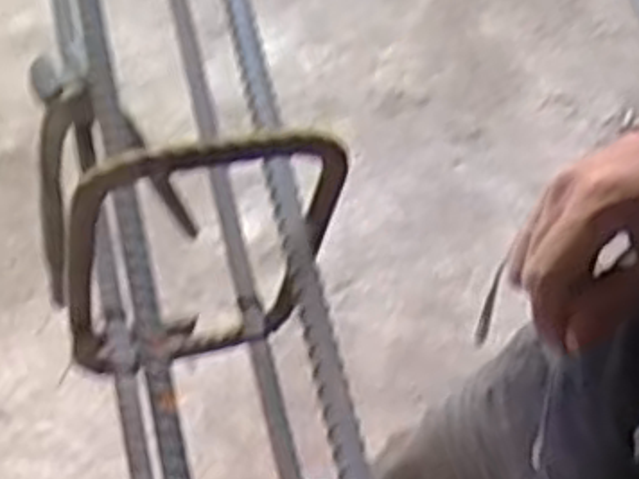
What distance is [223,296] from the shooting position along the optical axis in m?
1.589

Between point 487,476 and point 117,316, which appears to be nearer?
point 117,316

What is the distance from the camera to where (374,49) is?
1.862 meters

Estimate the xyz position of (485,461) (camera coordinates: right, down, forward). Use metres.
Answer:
(0.109, 0.147, 0.710)

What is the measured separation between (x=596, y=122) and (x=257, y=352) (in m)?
1.420

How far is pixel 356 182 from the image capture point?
1681 mm

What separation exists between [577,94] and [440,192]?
0.308m

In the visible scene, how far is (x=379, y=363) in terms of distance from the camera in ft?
4.980

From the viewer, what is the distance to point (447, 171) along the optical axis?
1727 millimetres

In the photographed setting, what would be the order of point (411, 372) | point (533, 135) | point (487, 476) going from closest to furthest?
1. point (487, 476)
2. point (411, 372)
3. point (533, 135)

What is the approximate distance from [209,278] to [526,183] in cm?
54.7

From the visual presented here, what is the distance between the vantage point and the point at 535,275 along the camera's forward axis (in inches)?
18.25

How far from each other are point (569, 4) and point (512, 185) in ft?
1.358

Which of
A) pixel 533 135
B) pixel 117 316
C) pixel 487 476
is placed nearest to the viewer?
pixel 117 316

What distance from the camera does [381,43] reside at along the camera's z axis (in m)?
1.867

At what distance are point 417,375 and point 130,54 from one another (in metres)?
0.763

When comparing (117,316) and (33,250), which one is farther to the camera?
(33,250)

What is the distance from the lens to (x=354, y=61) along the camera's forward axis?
6.060 ft

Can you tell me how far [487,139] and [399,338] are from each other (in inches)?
16.14

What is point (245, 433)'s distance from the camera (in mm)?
1424

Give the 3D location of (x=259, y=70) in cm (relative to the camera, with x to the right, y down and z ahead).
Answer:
(-2.3, -6.4, 39.5)

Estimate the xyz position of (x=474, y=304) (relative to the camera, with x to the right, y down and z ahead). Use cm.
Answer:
(23.3, 9.7, 160.6)
